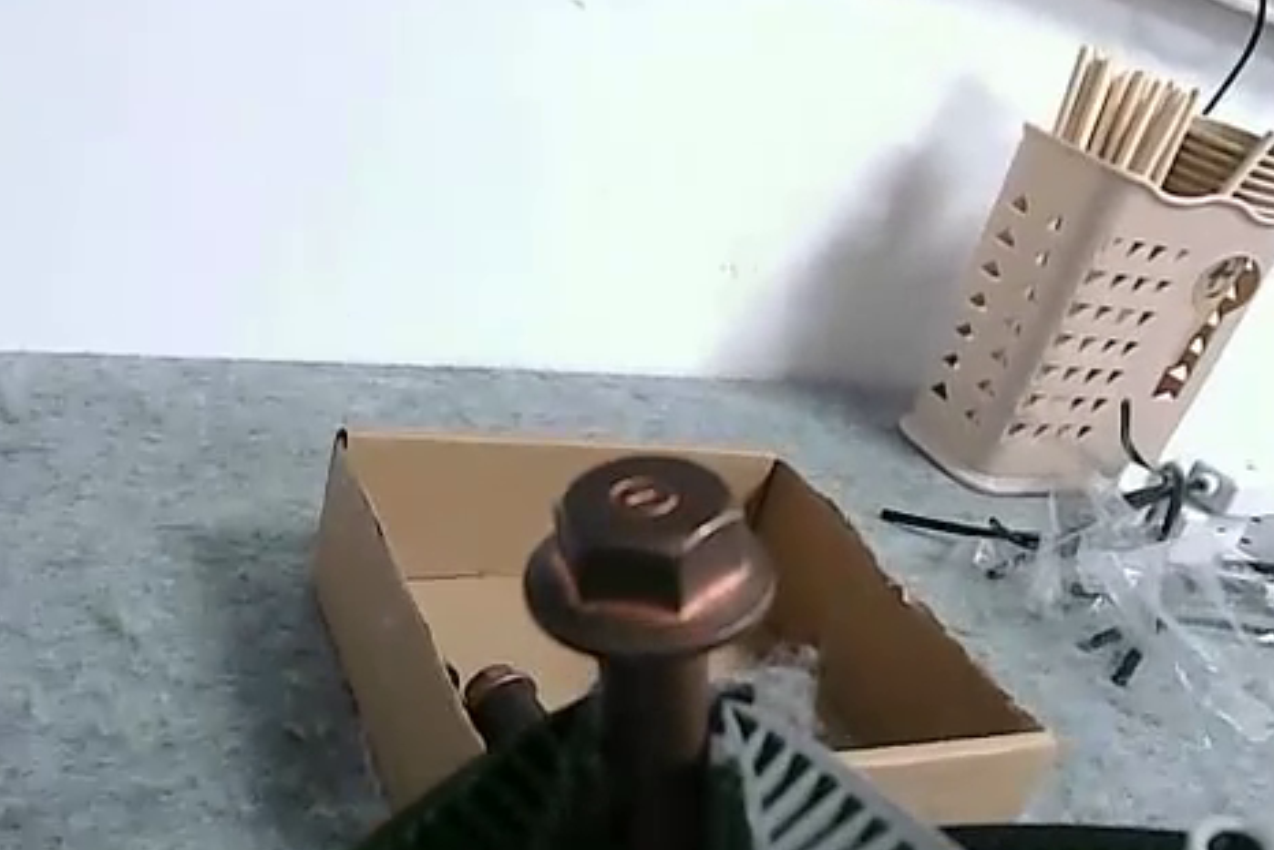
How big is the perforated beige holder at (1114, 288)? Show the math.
Actual size: about 15.0 cm
Edges: (1027, 491), (1155, 189)
Apparent size = sqrt((1155 - 1027)^2 + (491 - 189)^2) = 328 px
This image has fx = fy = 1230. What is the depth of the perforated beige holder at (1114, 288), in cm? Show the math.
Distance = focal length * actual size / apparent size = 1230 * 15.0 / 328 = 56.2 cm
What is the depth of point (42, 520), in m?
0.347
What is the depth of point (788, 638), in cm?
41.0
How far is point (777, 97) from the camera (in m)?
0.543
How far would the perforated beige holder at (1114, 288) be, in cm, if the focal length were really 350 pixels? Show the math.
Distance = focal length * actual size / apparent size = 350 * 15.0 / 328 = 16.0 cm
